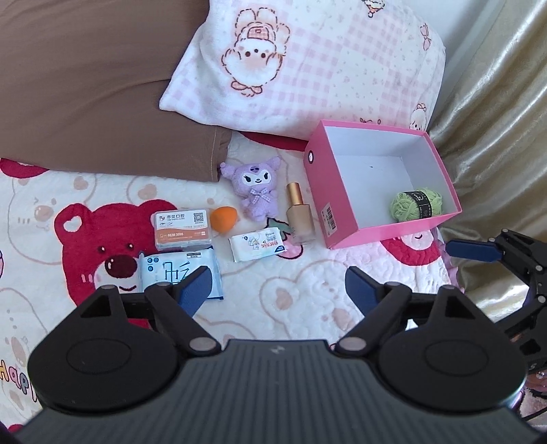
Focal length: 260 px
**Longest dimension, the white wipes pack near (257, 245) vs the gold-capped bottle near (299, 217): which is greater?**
gold-capped bottle

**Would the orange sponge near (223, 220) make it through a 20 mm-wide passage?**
no

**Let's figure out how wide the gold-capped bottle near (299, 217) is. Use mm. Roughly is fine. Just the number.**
42

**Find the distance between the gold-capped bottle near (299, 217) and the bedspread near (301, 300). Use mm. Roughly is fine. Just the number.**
139

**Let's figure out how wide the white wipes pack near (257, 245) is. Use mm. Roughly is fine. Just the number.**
44

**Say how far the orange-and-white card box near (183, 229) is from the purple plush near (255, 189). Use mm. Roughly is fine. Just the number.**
133

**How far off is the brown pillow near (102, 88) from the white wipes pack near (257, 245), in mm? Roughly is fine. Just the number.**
364

